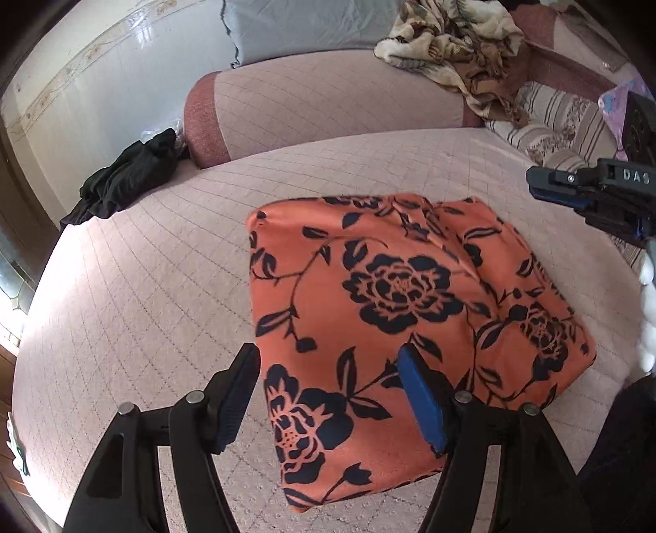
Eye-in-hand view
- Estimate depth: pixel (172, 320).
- Roughly 230 mm.
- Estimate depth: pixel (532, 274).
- Roughly 179 mm.
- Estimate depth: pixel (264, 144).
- Roughly 488 mm.
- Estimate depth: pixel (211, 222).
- Roughly 326 mm.
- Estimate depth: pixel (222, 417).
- Roughly 65 mm.
